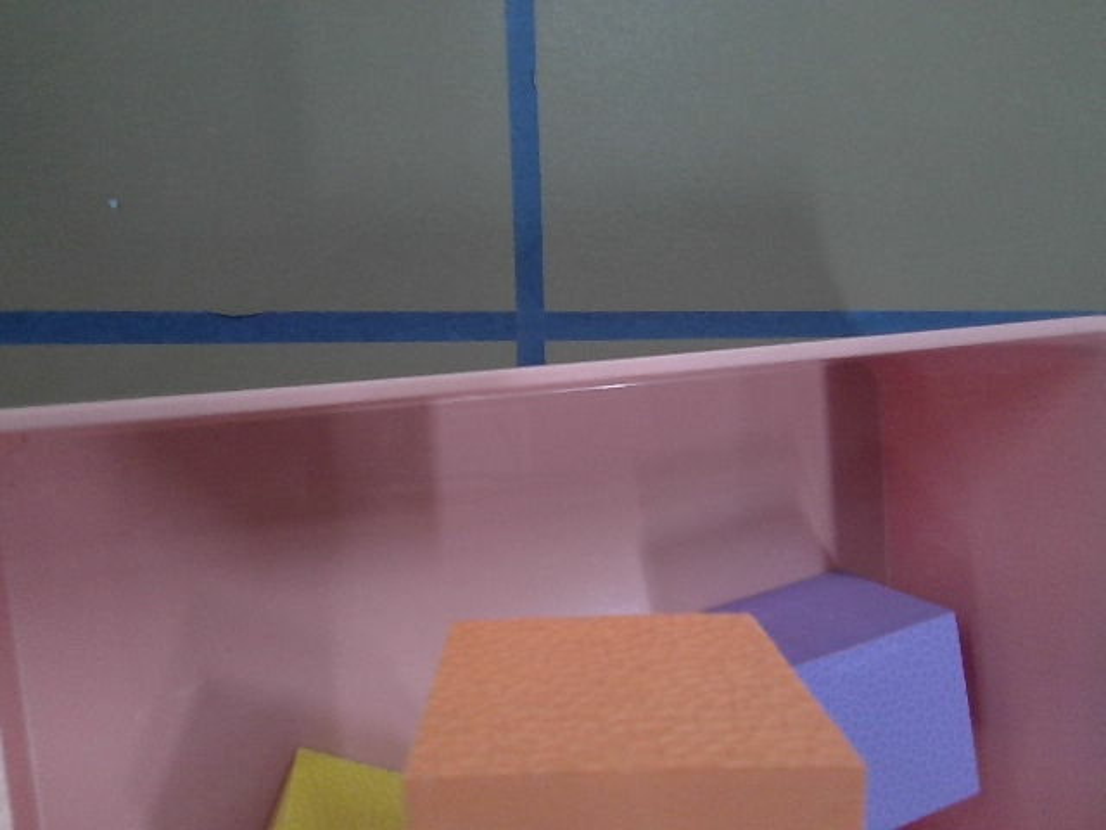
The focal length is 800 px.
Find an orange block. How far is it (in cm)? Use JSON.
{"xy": [659, 721], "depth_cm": 9.3}
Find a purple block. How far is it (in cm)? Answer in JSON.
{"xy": [873, 649], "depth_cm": 24.3}
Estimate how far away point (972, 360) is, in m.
0.264
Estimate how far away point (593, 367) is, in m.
0.172
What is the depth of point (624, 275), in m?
0.280
